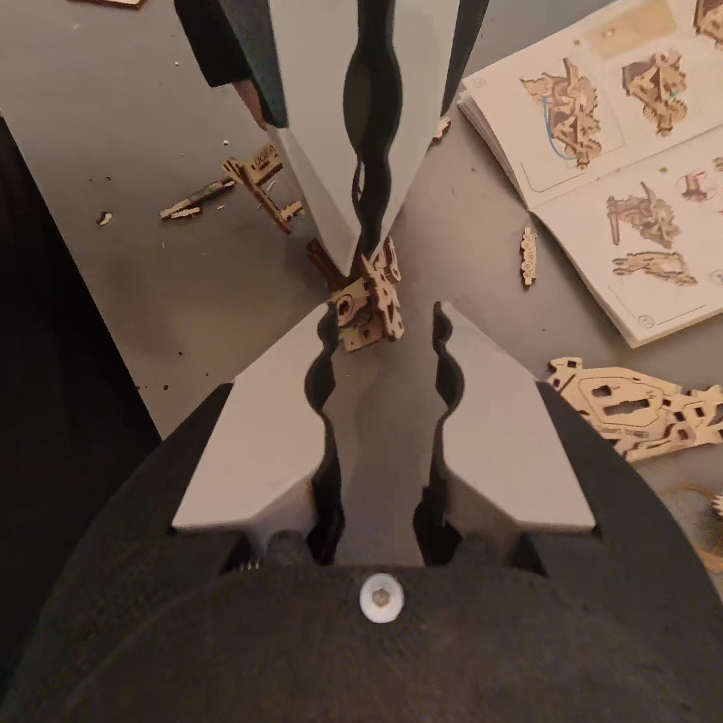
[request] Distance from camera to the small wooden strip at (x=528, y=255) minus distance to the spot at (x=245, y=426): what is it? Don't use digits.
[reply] Nine centimetres.
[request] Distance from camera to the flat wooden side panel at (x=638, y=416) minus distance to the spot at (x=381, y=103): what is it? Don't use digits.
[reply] Three centimetres.
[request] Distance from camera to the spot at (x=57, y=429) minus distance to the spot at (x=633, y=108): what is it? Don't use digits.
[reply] Four centimetres.
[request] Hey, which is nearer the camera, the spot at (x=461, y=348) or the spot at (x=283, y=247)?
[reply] The spot at (x=461, y=348).
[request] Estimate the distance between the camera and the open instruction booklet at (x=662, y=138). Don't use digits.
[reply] Eighteen centimetres.
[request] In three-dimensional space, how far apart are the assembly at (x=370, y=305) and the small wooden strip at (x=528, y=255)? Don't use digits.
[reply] Nine centimetres.
